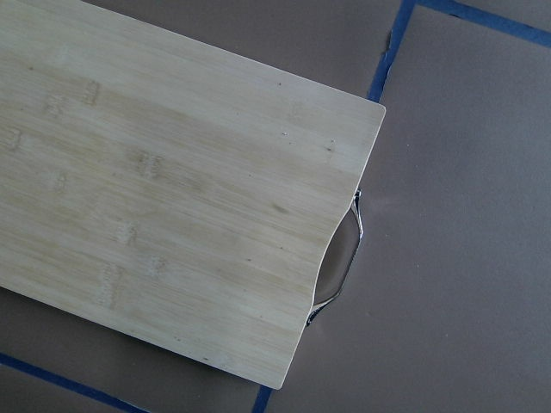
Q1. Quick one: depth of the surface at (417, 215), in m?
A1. 0.315 m.

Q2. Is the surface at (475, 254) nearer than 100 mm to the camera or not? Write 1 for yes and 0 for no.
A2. 0

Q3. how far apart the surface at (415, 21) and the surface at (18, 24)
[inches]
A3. It's about 12.1 in.

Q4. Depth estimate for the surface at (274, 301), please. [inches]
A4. Its depth is about 12.4 in.

